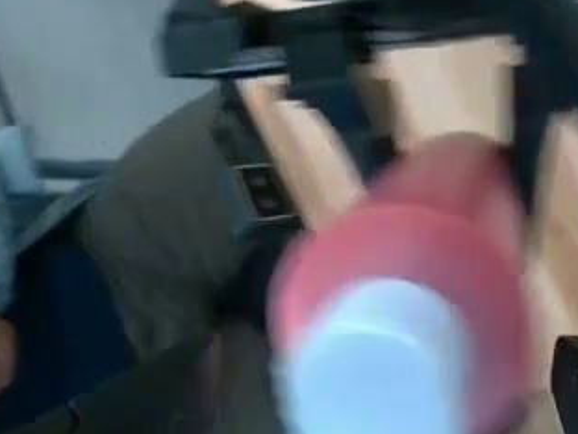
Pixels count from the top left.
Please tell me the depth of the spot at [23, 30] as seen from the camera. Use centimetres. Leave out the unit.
199.8
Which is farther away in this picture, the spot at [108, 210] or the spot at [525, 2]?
spot at [108, 210]
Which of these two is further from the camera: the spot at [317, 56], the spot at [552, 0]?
spot at [317, 56]
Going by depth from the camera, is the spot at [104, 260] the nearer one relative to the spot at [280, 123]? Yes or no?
no
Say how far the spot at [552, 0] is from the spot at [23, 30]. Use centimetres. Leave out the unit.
211.4
